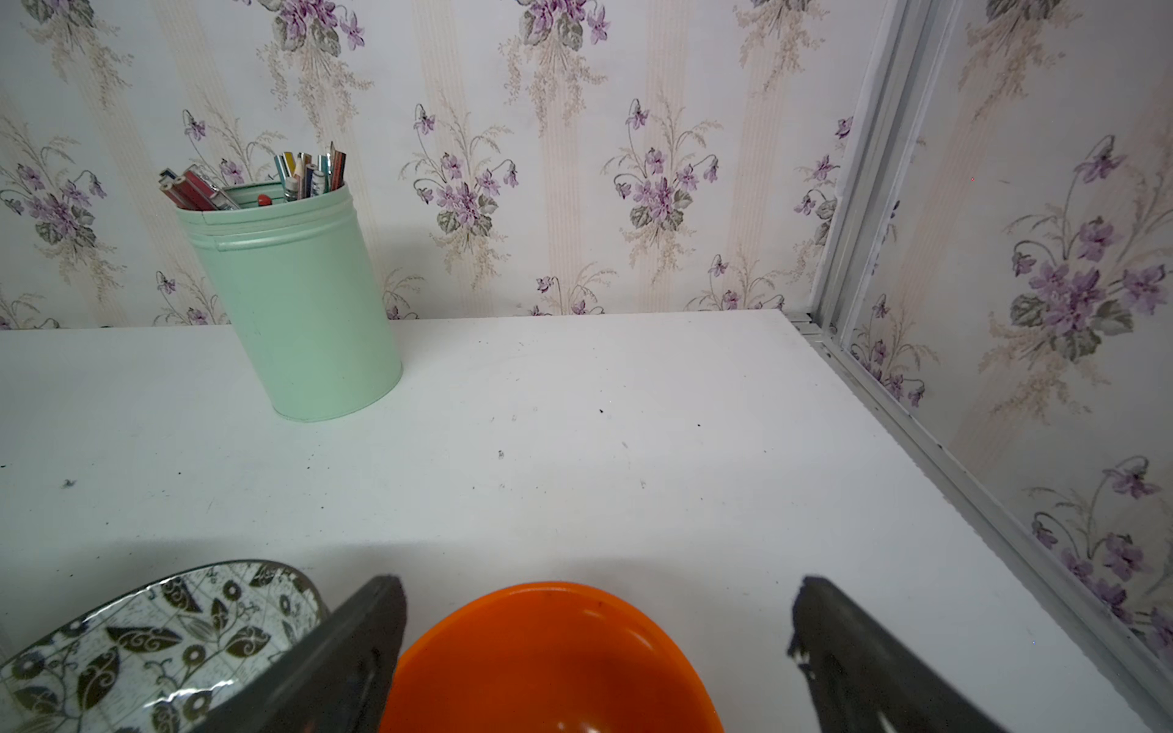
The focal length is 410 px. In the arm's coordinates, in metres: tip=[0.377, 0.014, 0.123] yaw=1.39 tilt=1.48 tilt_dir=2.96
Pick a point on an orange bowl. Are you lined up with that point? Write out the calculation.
Orange bowl: at (545, 660)
Spot straight below the gripper: below the image
Error right in the image ≈ -0.020 m
Error up in the image ≈ 0.024 m
Image right, in the arm's axes = (cos(yaw), sin(yaw)) = (cos(1.39), sin(1.39)) = (0.180, 0.984)
Image up, in the arm's axes = (-sin(yaw), cos(yaw)) = (-0.984, 0.180)
Move = error right * image right + error up * image up = -0.020 * (0.180, 0.984) + 0.024 * (-0.984, 0.180) = (-0.027, -0.015) m
New position = tip + move = (0.377, 0.014) + (-0.027, -0.015) = (0.350, -0.001) m
Length of the move = sqrt((-0.027)^2 + (-0.015)^2) = 0.031 m
Lined up (within 0.02 m)? 0.031 >= 0.02, so no
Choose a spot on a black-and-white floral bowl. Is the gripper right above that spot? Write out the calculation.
Black-and-white floral bowl: at (145, 636)
Spot straight below the gripper: below the image
Error right in the image ≈ -0.170 m
Error up in the image ≈ 0.026 m
Image right, in the arm's axes = (cos(yaw), sin(yaw)) = (cos(1.39), sin(1.39)) = (0.180, 0.984)
Image up, in the arm's axes = (-sin(yaw), cos(yaw)) = (-0.984, 0.180)
Move = error right * image right + error up * image up = -0.170 * (0.180, 0.984) + 0.026 * (-0.984, 0.180) = (-0.056, -0.163) m
New position = tip + move = (0.377, 0.014) + (-0.056, -0.163) = (0.321, -0.149) m
Length of the move = sqrt((-0.056)^2 + (-0.163)^2) = 0.172 m
Lined up (within 0.02 m)? 0.172 >= 0.02, so no
